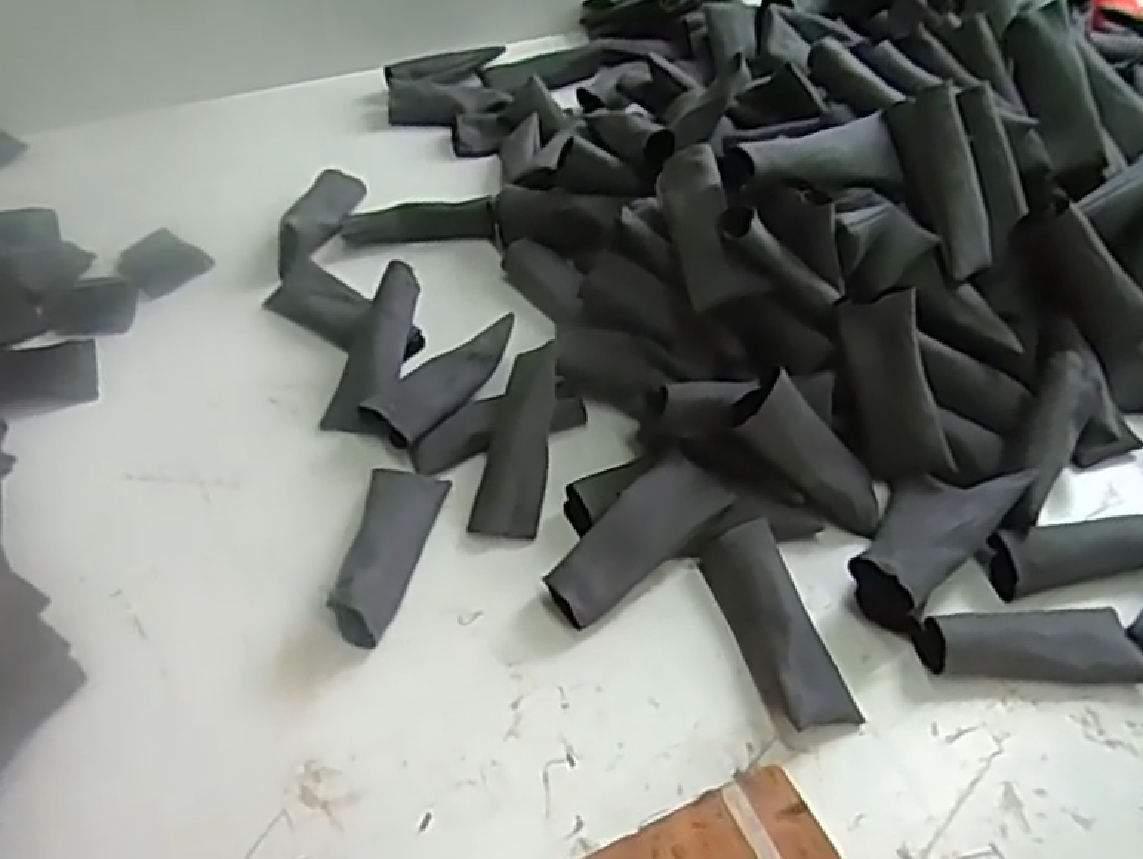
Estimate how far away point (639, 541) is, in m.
0.47
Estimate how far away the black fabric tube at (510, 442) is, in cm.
51.9
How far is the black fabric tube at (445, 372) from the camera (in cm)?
55.7
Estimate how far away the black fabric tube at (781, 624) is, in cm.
46.5
